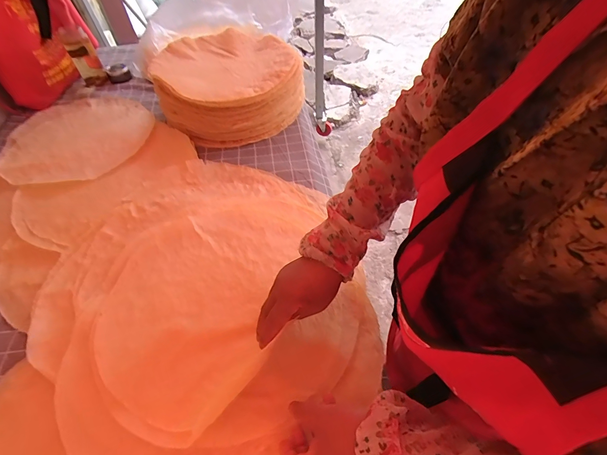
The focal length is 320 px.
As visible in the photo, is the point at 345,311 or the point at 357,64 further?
the point at 357,64

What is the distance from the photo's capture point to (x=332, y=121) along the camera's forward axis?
6.392 feet

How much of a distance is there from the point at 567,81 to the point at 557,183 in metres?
0.06

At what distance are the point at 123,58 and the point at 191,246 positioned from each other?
103.3cm

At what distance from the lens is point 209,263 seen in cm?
54.1

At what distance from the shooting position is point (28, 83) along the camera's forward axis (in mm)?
891

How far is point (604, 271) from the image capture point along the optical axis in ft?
0.49

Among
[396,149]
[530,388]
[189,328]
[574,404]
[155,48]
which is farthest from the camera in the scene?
[155,48]

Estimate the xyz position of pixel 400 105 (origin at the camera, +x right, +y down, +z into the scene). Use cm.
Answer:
(11.8, -14.8, 39.3)

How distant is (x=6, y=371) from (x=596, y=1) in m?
0.73

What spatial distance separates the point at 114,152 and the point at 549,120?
832 mm

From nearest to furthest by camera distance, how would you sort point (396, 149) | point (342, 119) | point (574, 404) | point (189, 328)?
point (574, 404)
point (396, 149)
point (189, 328)
point (342, 119)

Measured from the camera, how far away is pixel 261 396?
41.6cm

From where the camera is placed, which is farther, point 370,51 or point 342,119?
point 370,51

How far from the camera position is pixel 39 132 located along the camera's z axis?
0.86m

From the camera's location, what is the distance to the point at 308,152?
771 millimetres

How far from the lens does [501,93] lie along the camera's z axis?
0.20 m

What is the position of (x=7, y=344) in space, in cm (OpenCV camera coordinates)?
(-46.1, 18.2, 50.4)

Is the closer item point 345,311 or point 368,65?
point 345,311

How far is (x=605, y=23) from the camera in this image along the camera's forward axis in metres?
0.15

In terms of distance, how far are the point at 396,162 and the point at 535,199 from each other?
21.3 centimetres

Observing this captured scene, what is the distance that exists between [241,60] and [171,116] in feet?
0.78

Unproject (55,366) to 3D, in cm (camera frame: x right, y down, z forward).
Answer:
(-35.3, 19.7, 46.2)
